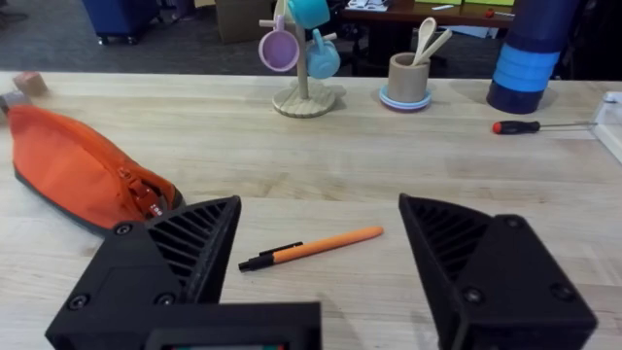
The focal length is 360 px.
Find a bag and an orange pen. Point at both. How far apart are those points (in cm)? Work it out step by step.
Bag: at (79, 169), depth ≈ 34.2 cm
Orange pen: at (311, 247), depth ≈ 34.1 cm
Offset across the image ≈ 23.6 cm
Depth offset = 34.2 − 34.1 = 0.1 cm
Total distance = √(offset across the image² + depth offset²) = √(23.6² + 0.1²) = 23.6 cm
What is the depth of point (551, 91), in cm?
57.9
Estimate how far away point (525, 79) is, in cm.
49.5
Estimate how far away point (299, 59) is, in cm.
51.9
